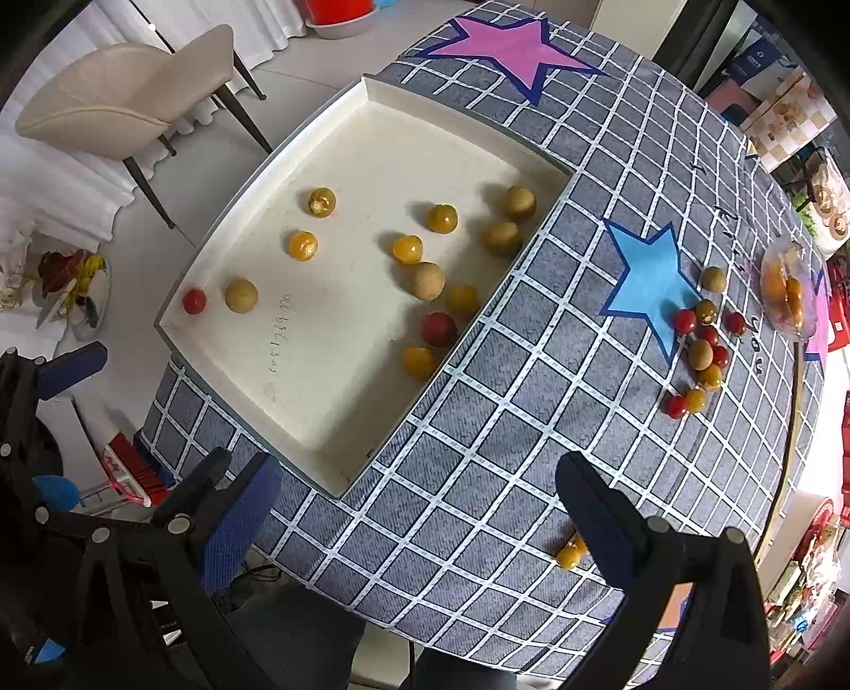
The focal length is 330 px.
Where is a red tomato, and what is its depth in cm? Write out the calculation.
Pixel: (438, 329)
Edge pixels: (420, 329), (457, 329)
Size in the image = 457 − 420 = 37 px
Real size ≈ 2.4 cm
Depth = focal length × real size / size in the image = 330 × 2.4 / 37 = 21.4 cm
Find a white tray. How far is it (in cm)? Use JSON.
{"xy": [393, 152], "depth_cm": 23.5}
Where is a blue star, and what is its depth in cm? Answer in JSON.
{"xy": [653, 288], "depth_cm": 22.0}
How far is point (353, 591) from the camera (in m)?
0.22
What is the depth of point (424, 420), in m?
0.23
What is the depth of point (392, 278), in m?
0.23
